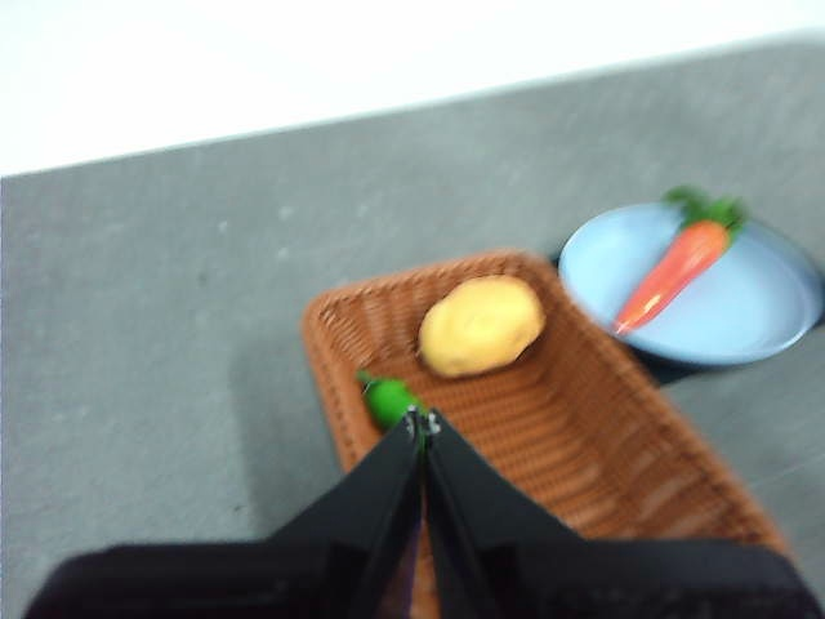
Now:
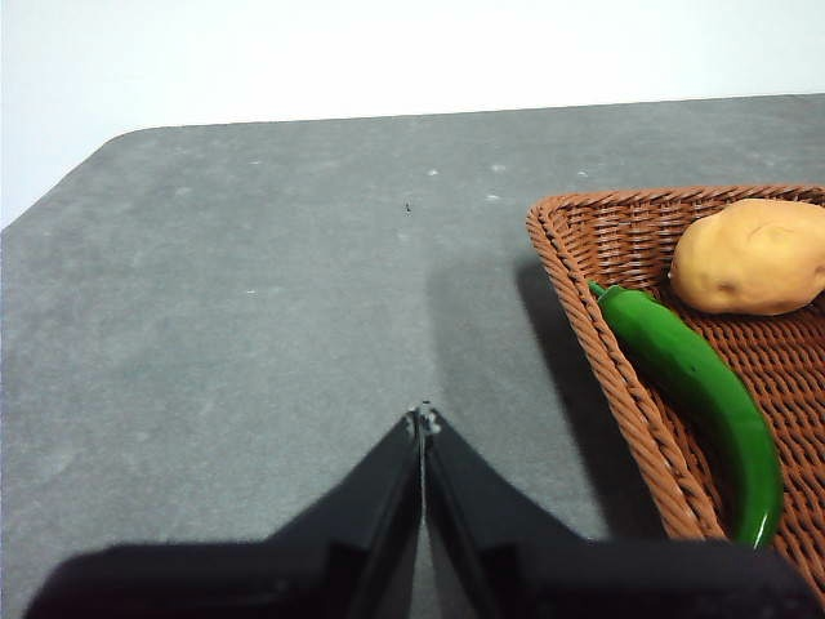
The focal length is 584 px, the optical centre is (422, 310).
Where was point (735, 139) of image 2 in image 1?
[490, 148]
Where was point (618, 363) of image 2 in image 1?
hidden
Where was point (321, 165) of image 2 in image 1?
[107, 231]
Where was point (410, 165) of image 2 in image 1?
[200, 218]
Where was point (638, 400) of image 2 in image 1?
hidden
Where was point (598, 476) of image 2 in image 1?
hidden
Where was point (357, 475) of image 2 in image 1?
on the gripper
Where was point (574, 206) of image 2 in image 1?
[342, 300]
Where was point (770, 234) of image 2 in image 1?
[480, 322]
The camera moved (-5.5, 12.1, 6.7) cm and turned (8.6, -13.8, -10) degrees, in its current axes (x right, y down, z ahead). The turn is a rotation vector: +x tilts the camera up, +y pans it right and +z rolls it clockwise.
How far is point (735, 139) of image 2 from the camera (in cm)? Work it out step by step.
In image 1: (490, 148)
Lens distortion: small
Without the rotation = (490, 148) rotated by (-8.6, 13.8, 10) degrees = (656, 259)
Parallax in y = 259 - 139 = 120 px
Pixels from centre = 259 - 310 = -51 px
Depth = (focal length * move down - pixels from centre * move ahead) / parallax = (584 * 12.1 - (-51) * 6.7) / 120 = (7066.4 - (-341.7)) / 120 = 7408.1 / 120 = 61.7 cm
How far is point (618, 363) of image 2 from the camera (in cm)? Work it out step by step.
In image 1: hidden, so can't triangulate
Estimated depth ~ 23.0 cm
